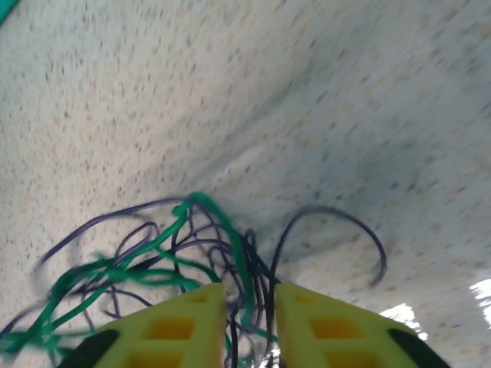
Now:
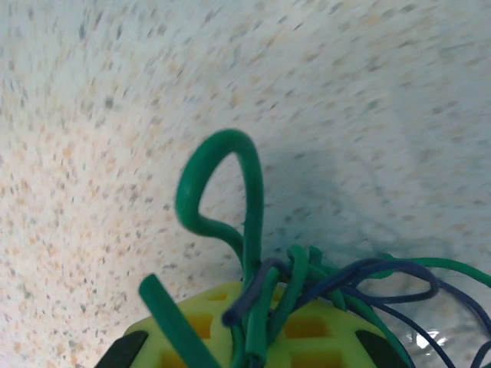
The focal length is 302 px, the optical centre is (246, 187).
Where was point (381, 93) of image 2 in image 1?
[197, 59]
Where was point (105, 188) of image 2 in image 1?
[74, 166]
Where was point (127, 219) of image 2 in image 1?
[87, 182]
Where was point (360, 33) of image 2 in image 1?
[178, 23]
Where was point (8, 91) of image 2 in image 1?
[22, 123]
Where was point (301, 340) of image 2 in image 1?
on the gripper
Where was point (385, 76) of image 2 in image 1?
[196, 46]
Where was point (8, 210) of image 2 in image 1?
[35, 193]
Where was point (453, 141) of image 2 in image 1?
[244, 75]
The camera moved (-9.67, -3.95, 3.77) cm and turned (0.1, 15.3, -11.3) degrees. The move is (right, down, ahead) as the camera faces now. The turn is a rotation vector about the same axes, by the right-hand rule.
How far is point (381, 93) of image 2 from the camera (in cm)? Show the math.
Same point in image 1: (197, 59)
Lens distortion: small
Without the rotation = (197, 59) rotated by (-0.1, -15.3, 11.3) degrees = (138, 35)
Disparity in x = 138 − 381 = -243 px
Pixels from centre = 138 − 246 = -108 px
Depth = (focal length × move right − pixels from centre × move ahead) / disparity = (302 × (-9.67) − (-108) × 3.77) / (-243) = (-2920.34 − (-407.16)) / (-243) = -2513.18 / (-243) = 10.3 cm
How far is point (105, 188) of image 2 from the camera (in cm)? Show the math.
Same point in image 1: (74, 166)
Lens distortion: small
Without the rotation = (74, 166) rotated by (-0.1, -15.3, 11.3) degrees = (-45, 112)
Disparity in x = -45 − 105 = -150 px
Pixels from centre = -45 − 246 = -291 px
Depth = (focal length × move right − pixels from centre × move ahead) / disparity = (302 × (-9.67) − (-291) × 3.77) / (-150) = (-2920.34 − (-1097.07)) / (-150) = -1823.27 / (-150) = 12.2 cm
